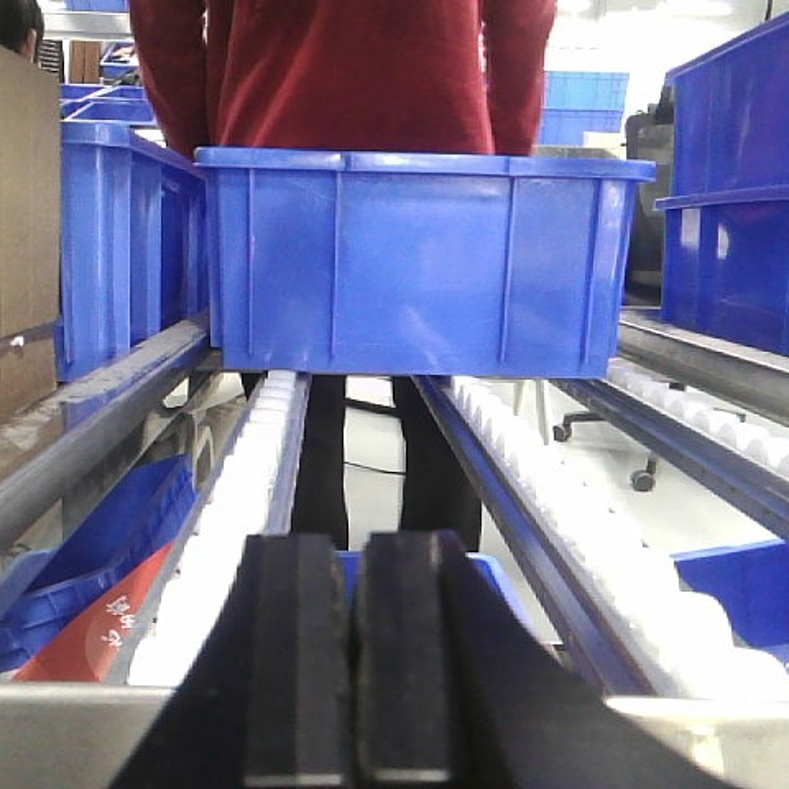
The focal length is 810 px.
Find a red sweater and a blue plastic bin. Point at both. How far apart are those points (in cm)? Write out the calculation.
Red sweater: at (341, 73), depth ≈ 87.5 cm
Blue plastic bin: at (423, 263), depth ≈ 63.6 cm
Offset across the image ≈ 24.3 cm
Depth offset = 87.5 − 63.6 = 23.9 cm
Straight-line distance = √(offset across the image² + depth offset²) = √(24.3² + 23.9²) = 34.1 cm
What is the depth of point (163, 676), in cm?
23.2
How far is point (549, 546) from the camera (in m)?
0.365
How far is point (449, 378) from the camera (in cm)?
68.5
